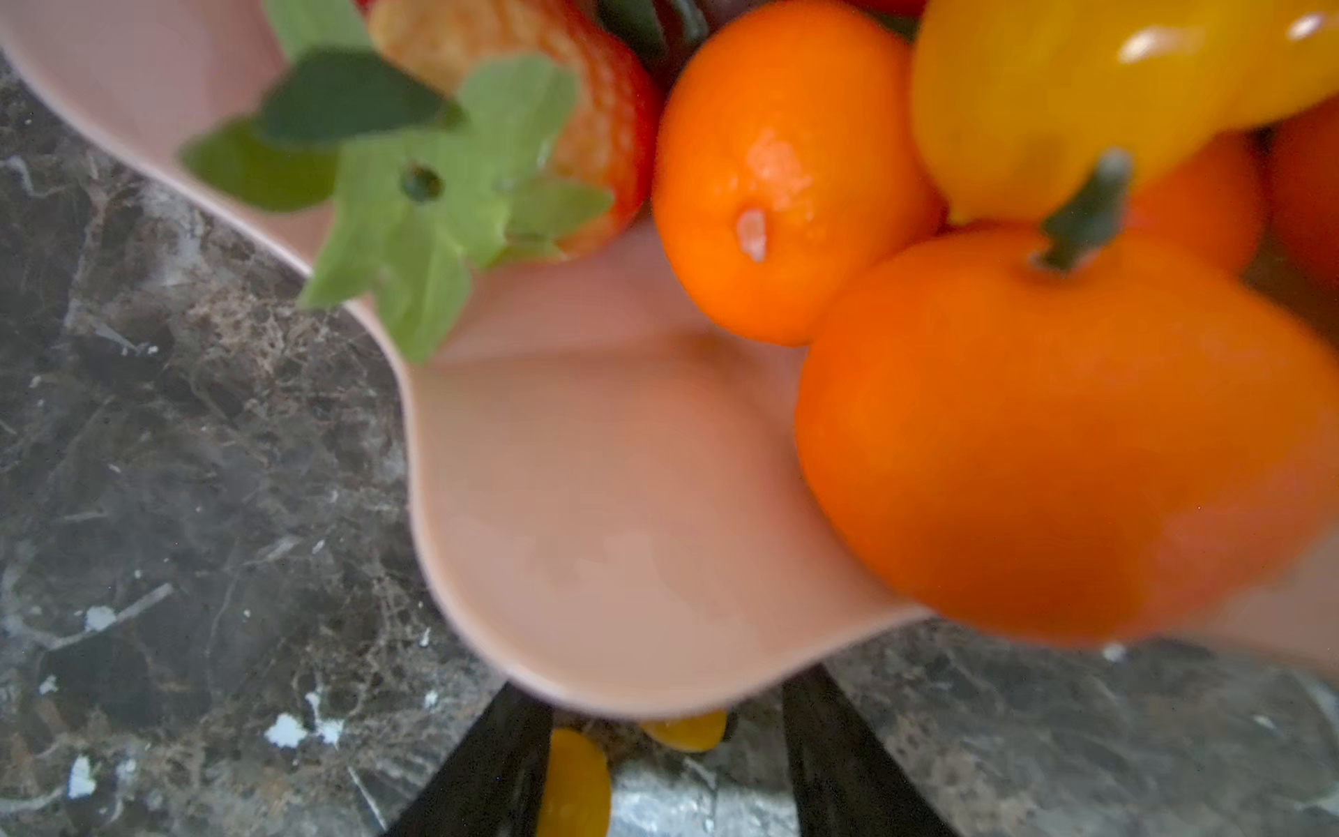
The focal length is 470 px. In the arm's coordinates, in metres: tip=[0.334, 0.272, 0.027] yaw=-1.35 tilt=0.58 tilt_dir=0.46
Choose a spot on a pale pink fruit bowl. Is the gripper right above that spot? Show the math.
Pale pink fruit bowl: at (639, 568)
Going straight down, the gripper lands at: (673, 651)
Error right in the image ≈ 0.006 m (measured in the arm's xy plane; from this camera angle, the point appears left of the landing spot)
Error up in the image ≈ 0.030 m
Image right, in the arm's axes = (cos(yaw), sin(yaw)) = (cos(-1.35), sin(-1.35)) = (0.219, -0.976)
Image up, in the arm's axes = (-sin(yaw), cos(yaw)) = (0.976, 0.219)
Move = error right × image right + error up × image up = 0.006 × (0.219, -0.976) + 0.030 × (0.976, 0.219) = (0.031, 0.001) m
Goal = tip + move = (0.334, 0.272) + (0.031, 0.001) = (0.365, 0.273) m
Length of the move = √(0.031² + 0.001²) = 0.031 m
Lined up (within 0.02 m)? 0.031 ≥ 0.02, so no
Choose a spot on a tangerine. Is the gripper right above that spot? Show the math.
Tangerine: at (792, 193)
Going straight down, the gripper lands at: (673, 651)
Error right in the image ≈ 0.023 m
Error up in the image ≈ 0.072 m
Image right, in the arm's axes = (cos(yaw), sin(yaw)) = (cos(-1.35), sin(-1.35)) = (0.219, -0.976)
Image up, in the arm's axes = (-sin(yaw), cos(yaw)) = (0.976, 0.219)
Move = error right × image right + error up × image up = 0.023 × (0.219, -0.976) + 0.072 × (0.976, 0.219) = (0.075, -0.007) m
Goal = tip + move = (0.334, 0.272) + (0.075, -0.007) = (0.409, 0.265) m
Length of the move = √(0.075² + (-0.007)²) = 0.075 m
Lined up (within 0.02 m)? 0.075 ≥ 0.02, so no
